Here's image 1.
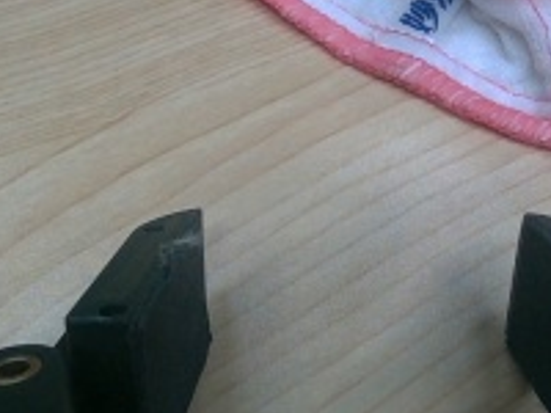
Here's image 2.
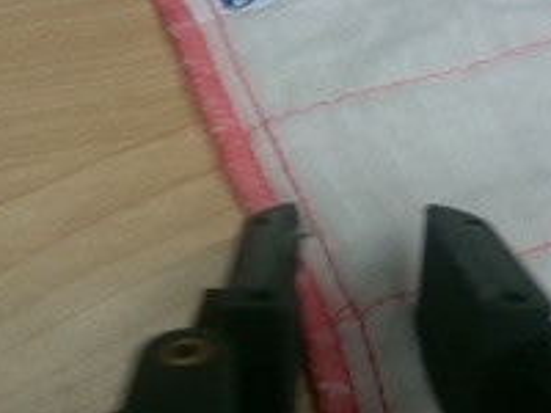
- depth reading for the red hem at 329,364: 10.2 centimeters
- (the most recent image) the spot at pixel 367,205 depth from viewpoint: 12.3 centimeters
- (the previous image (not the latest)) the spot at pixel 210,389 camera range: 10.1 centimeters
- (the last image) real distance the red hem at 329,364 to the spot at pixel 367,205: 3.6 centimeters
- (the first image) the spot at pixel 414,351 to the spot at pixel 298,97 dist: 6.2 centimeters
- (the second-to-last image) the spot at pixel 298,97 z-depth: 13.5 centimeters
